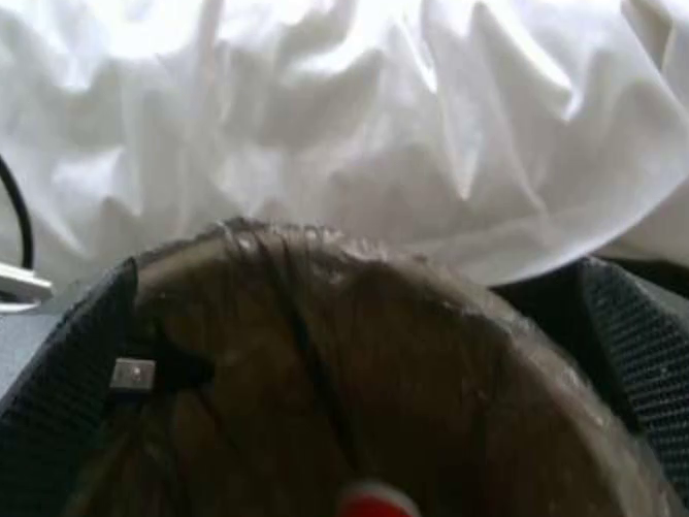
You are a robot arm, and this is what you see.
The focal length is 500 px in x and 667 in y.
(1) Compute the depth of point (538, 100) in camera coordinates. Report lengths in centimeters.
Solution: 38.4cm.
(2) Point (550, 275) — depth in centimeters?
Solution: 42.0cm.
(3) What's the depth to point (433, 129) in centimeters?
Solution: 38.9cm.
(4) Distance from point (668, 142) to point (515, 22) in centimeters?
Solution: 12.9cm.
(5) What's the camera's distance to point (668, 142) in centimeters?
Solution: 37.7cm.
